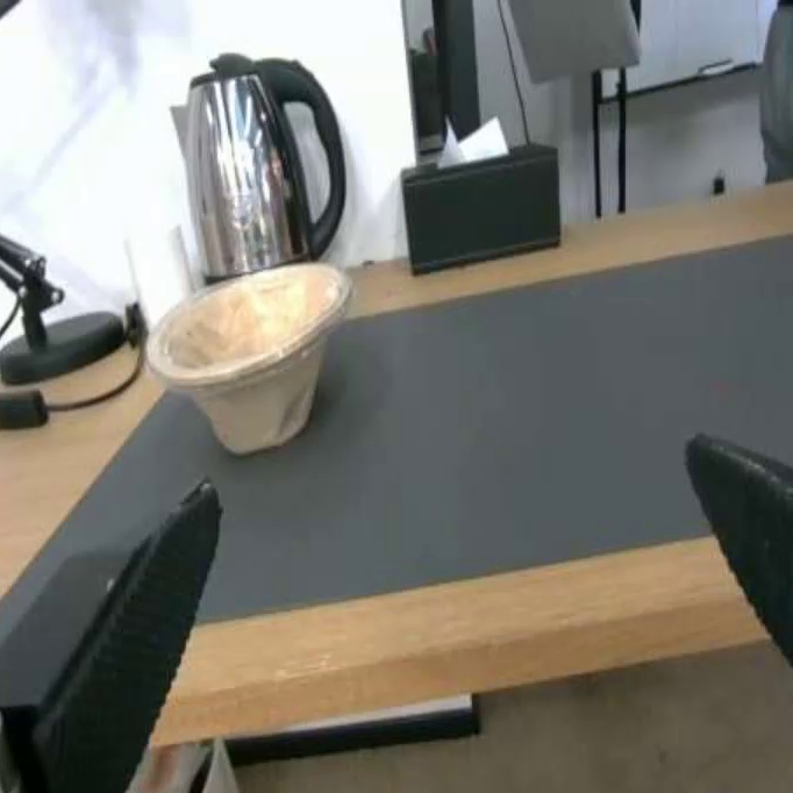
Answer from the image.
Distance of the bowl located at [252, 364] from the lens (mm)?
333 mm.
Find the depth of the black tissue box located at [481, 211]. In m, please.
0.72 m.
